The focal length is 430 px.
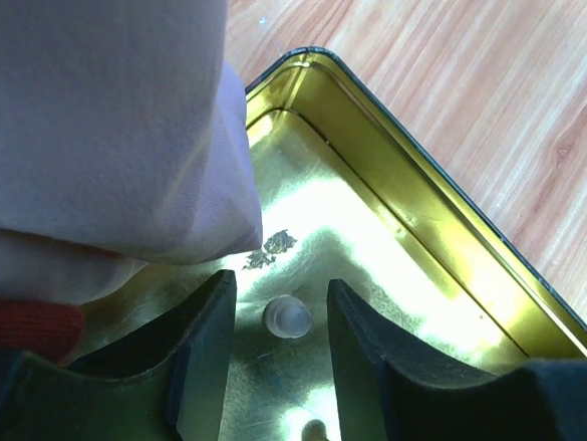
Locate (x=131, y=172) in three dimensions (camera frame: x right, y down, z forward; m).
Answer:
(-0.021, -0.006, 0.056)

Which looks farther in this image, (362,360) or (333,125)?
(333,125)

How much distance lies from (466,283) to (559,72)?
121 mm

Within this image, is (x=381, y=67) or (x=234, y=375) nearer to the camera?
(x=234, y=375)

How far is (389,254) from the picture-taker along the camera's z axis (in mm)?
184

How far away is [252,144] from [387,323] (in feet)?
0.343

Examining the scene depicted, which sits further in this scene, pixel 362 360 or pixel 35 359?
pixel 362 360

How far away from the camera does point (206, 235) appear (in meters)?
0.078

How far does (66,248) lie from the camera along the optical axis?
0.241ft

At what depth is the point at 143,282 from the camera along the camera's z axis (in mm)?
163

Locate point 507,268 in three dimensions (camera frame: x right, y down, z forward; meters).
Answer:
(0.070, 0.016, 0.143)

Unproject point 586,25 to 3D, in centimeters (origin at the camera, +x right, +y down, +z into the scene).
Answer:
(14.8, -9.9, 22.3)

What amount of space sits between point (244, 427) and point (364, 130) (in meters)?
0.120

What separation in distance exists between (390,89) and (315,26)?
4.4cm

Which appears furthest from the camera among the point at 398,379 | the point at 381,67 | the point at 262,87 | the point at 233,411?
the point at 381,67

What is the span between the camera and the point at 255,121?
180 mm

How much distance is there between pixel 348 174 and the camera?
0.186 metres

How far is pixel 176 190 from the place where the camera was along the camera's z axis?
62 mm

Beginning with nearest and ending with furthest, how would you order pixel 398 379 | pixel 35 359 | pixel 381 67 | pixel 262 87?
pixel 35 359 < pixel 398 379 < pixel 262 87 < pixel 381 67

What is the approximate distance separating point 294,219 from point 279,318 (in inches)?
1.64

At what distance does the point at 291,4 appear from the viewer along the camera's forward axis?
19.4 cm

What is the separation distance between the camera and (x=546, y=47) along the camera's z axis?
21.7 cm

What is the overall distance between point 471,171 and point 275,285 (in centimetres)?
10.4
